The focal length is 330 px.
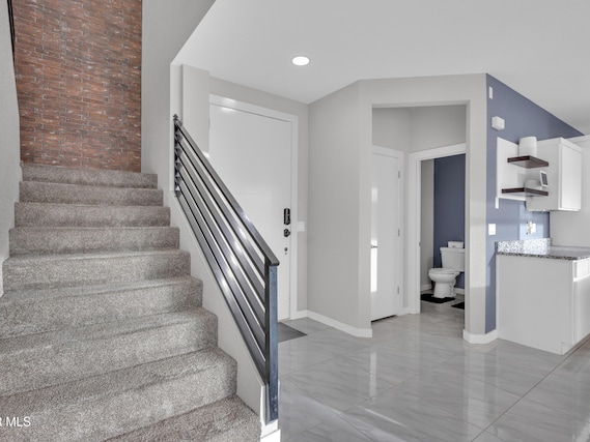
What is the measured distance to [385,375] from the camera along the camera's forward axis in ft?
8.59

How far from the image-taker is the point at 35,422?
4.24ft

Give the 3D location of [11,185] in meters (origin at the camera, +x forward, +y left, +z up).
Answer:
(2.13, 1.83, 0.23)

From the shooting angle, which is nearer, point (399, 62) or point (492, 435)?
point (492, 435)

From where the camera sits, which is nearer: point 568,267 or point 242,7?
point 242,7

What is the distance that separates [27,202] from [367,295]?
310 centimetres

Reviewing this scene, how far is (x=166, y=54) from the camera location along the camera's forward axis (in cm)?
303

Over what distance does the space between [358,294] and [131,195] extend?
2.38m

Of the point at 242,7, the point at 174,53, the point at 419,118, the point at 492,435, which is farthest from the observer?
the point at 419,118

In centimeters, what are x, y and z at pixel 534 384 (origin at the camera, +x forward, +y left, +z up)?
(251, -177, -121)

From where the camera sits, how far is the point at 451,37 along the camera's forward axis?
2.66m

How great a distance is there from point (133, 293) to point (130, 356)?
39 centimetres

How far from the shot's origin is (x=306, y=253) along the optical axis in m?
4.18

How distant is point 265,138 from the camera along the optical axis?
12.6 feet

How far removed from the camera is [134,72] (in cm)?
445

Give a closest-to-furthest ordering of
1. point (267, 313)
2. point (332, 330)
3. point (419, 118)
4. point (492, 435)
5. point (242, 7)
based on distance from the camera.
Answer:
point (267, 313) < point (492, 435) < point (242, 7) < point (332, 330) < point (419, 118)

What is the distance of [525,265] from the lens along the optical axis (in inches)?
133

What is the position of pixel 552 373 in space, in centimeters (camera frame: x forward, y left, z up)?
(271, -206, -122)

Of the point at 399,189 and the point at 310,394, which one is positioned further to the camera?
the point at 399,189

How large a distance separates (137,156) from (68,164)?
2.63 ft

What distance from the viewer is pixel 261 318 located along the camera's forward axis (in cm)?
164

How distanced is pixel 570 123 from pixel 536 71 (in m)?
2.43

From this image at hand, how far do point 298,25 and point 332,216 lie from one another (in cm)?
198
